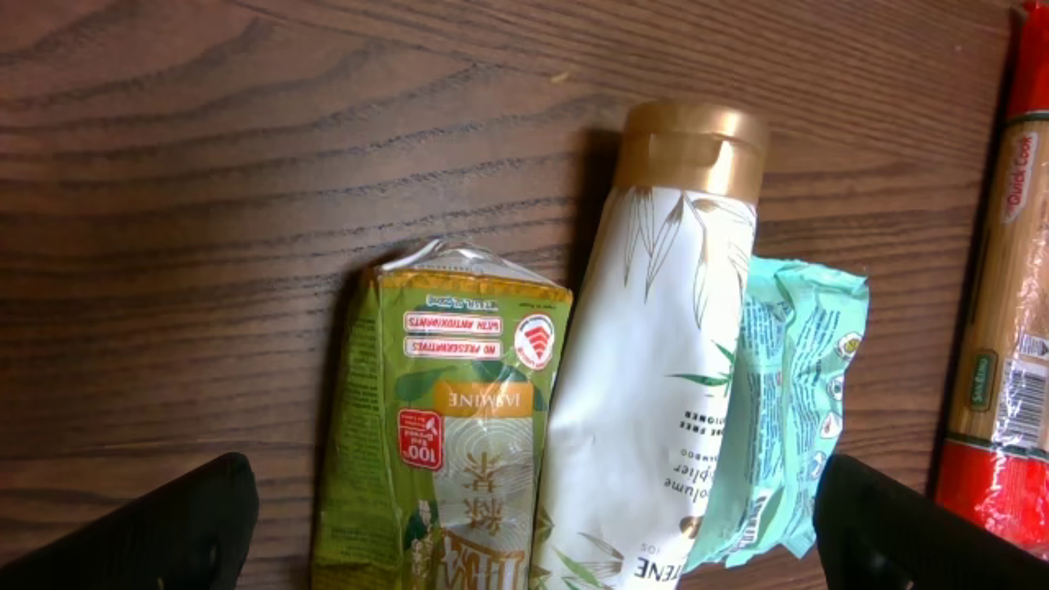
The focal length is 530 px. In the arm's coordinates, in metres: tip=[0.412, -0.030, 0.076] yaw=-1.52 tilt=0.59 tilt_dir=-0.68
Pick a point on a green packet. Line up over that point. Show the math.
Green packet: pixel (807, 297)
Where the gripper would land: (456, 428)
Gap right in the image ≈ 0.144 m
Gap up in the image ≈ 0.032 m
Image right, in the arm's axes = (cos(yaw), sin(yaw)) = (cos(-1.52), sin(-1.52)) = (0.051, -0.999)
Image up, in the arm's axes = (-sin(yaw), cos(yaw)) = (0.999, 0.051)
Move = gap right × image right + gap up × image up = 0.144 × (0.051, -0.999) + 0.032 × (0.999, 0.051) = (0.039, -0.142) m
Target = tip + move = (0.412, -0.030) + (0.039, -0.142) = (0.451, -0.172) m
Length of the move = √(0.039² + (-0.142)²) = 0.147 m
Lined up before moving (within 0.02 m)? 0.147 ≥ 0.02, so no
